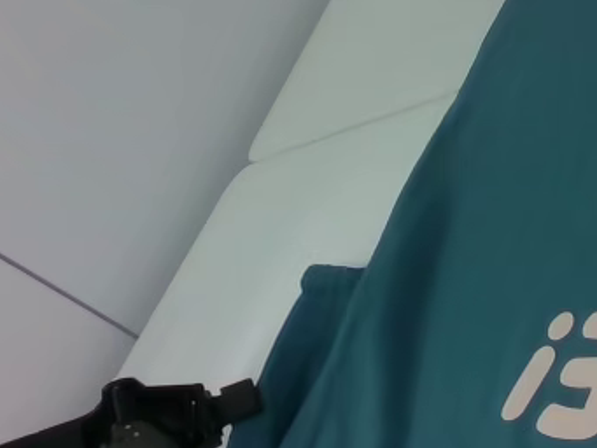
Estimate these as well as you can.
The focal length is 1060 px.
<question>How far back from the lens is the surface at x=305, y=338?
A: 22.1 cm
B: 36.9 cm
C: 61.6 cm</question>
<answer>C</answer>
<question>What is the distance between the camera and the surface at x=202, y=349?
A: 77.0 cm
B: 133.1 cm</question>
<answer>A</answer>
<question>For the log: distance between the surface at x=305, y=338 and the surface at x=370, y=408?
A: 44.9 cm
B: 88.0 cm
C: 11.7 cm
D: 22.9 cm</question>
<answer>C</answer>
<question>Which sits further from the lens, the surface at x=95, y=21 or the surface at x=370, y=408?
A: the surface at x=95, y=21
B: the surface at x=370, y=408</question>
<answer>A</answer>
